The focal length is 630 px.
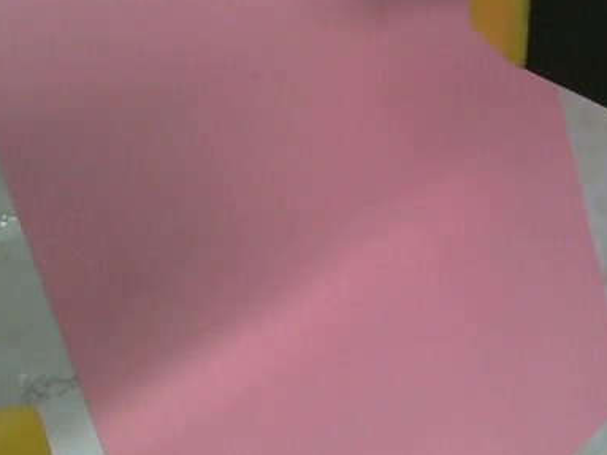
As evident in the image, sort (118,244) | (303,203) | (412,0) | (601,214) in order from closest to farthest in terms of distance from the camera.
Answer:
(118,244) → (303,203) → (412,0) → (601,214)

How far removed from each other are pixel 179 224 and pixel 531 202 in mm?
130

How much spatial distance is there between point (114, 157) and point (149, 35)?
2.9 cm

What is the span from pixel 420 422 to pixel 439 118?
92 mm

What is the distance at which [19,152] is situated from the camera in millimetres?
125

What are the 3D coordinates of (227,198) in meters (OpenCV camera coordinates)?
(-0.018, -0.007, 0.149)

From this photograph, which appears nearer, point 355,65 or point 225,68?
point 225,68

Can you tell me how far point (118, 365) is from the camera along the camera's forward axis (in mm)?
133

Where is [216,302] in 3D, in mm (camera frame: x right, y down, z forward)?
(-20, 17, 146)

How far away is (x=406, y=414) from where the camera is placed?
177mm

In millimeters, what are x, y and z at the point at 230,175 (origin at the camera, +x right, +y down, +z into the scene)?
(-17, -12, 150)

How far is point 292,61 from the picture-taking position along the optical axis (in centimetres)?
16.1

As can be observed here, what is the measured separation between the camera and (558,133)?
226mm

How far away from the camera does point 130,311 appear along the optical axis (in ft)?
0.443

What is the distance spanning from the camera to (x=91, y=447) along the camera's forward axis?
0.424 ft

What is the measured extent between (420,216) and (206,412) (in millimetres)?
83

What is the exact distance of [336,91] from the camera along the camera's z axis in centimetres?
16.9

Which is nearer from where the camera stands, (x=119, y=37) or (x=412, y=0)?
(x=119, y=37)

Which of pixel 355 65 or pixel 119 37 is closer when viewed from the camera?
pixel 119 37

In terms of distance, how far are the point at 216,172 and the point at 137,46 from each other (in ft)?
0.106

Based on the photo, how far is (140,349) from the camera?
0.136 m

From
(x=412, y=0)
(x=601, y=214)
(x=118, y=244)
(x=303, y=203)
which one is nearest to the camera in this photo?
(x=118, y=244)

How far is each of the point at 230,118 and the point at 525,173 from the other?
0.114 meters
